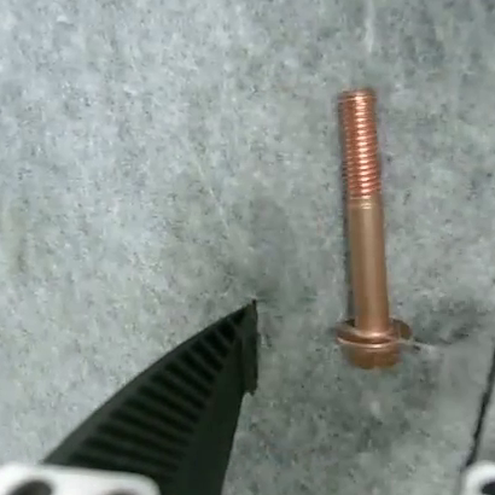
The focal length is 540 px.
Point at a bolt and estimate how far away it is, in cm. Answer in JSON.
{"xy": [362, 221], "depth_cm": 15.5}
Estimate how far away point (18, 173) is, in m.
0.24
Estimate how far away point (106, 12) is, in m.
0.19
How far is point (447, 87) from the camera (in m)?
0.14
